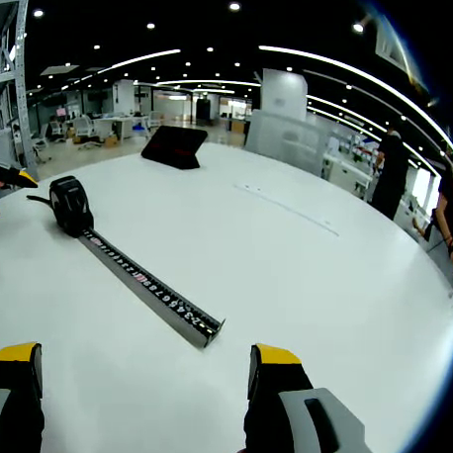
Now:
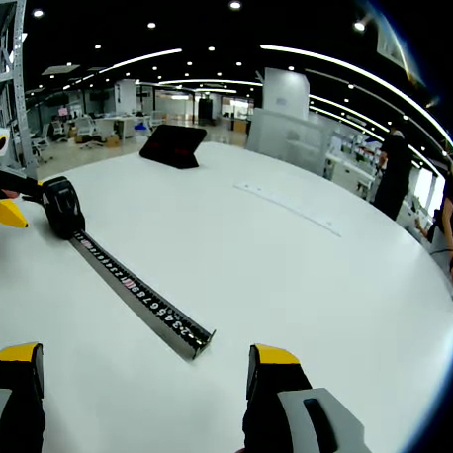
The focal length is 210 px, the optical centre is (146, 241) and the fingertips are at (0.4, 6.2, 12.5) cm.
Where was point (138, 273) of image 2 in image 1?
[148, 268]
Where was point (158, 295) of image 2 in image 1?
[169, 288]
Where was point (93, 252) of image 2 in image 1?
[103, 249]
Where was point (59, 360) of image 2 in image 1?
[62, 358]
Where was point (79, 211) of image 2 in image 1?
[88, 209]
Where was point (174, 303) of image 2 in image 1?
[184, 296]
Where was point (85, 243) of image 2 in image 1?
[95, 241]
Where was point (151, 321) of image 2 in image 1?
[163, 313]
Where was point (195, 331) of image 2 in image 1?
[206, 321]
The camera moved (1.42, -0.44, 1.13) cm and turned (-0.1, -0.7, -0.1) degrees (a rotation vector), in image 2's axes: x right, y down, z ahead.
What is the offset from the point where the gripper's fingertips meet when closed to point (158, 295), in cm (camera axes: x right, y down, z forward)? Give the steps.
Match in image 1: (169, 288)
Lens distortion: small
With the camera's turn undone = (169, 288) rotated by (0.1, 0.7, 0.1) degrees = (172, 288)
Parallax in x = 172 - 158 = 14 px
Pixels from centre = 172 - 146 = 26 px
Depth = (focal length · move right - pixels from centre · move ahead) / parallax = (210 · 1.42 - 26 · 1.13) / 14 = (298.2 - 29.38) / 14 = 268.82 / 14 = 19.2 cm
Right of the camera = (x - centre x) · depth / focal length = (158 - 146) · 19.2 / 210 = 1.1 cm
Down from the camera = (y - centre y) · depth / focal length = (295 - 241) · 19.2 / 210 = 4.9 cm
From the fingertips = (right, down, depth) - fingertips = (1.1, 4.9, 19.2) - (0.4, 6.2, 12.5) = (0.7, -1.3, 6.7) cm
Is that point where the fingertips would close? no
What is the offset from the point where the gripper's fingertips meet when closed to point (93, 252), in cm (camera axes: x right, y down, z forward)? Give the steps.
Match in image 1: (103, 249)
Lens distortion: small
With the camera's turn undone = (103, 249) rotated by (0.1, 0.7, 0.1) degrees = (106, 249)
Parallax in x = 106 - 93 = 13 px
Pixels from centre = 106 - 146 = -40 px
Depth = (focal length · move right - pixels from centre · move ahead) / parallax = (210 · 1.42 - (-40) · 1.13) / 13 = (298.2 - (-45.2)) / 13 = 343.4 / 13 = 26.4 cm
Right of the camera = (x - centre x) · depth / focal length = (93 - 146) · 26.4 / 210 = -6.7 cm
Down from the camera = (y - centre y) · depth / focal length = (252 - 241) · 26.4 / 210 = 1.4 cm
From the fingertips = (right, down, depth) - fingertips = (-6.7, 1.4, 26.4) - (0.4, 6.2, 12.5) = (-7.1, -4.8, 13.9) cm
Is that point where the fingertips would close? no
